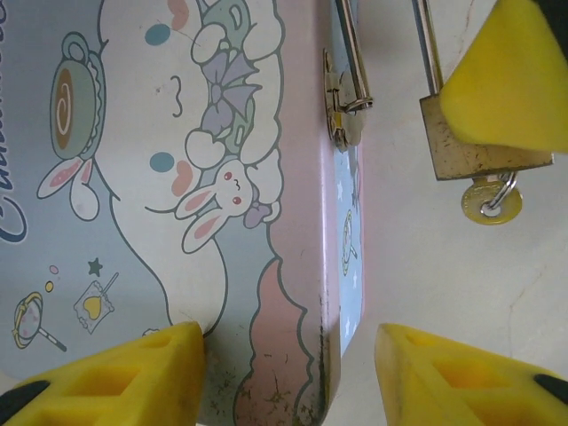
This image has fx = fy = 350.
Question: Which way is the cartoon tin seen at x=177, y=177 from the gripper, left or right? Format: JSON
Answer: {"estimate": "left"}

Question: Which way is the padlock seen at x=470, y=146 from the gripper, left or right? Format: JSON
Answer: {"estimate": "right"}

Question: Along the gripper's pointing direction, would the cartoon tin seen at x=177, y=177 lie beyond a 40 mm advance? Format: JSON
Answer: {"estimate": false}

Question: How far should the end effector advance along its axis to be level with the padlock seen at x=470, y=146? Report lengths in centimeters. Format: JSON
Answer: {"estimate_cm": 1.8}

